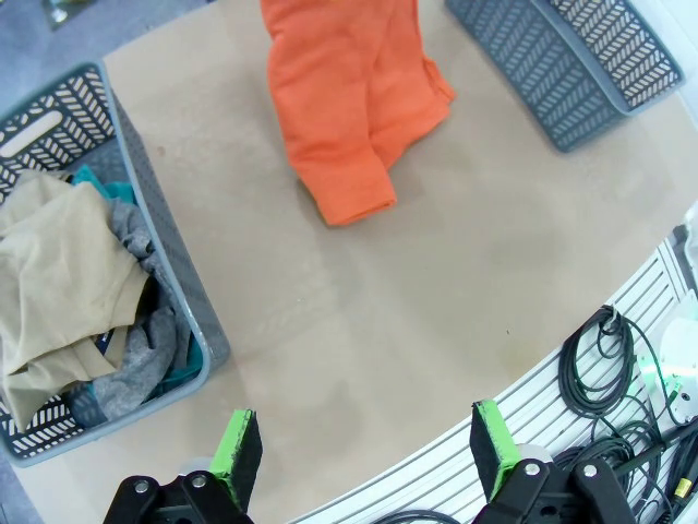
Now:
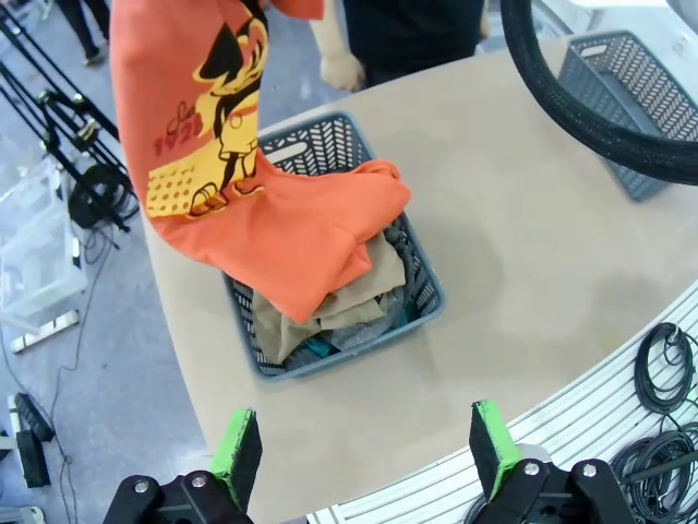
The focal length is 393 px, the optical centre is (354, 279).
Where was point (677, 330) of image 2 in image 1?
[615, 314]
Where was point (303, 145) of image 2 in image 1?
[56, 115]
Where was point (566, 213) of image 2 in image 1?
[456, 171]
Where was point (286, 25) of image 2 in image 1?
out of view
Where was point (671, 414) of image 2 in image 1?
[605, 417]
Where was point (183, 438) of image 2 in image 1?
hidden
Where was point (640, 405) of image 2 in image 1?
[566, 409]
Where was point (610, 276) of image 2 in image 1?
[522, 263]
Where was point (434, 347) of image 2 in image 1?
[250, 388]
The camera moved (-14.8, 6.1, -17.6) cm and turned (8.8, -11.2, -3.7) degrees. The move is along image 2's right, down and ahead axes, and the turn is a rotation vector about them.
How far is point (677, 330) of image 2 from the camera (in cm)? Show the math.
In image 1: (615, 314)
Lens distortion: too large to triangulate
Estimated depth ~ 62.1 cm
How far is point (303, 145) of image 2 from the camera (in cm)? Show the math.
In image 1: (56, 115)
Lens distortion: too large to triangulate
Estimated depth ~ 53.3 cm
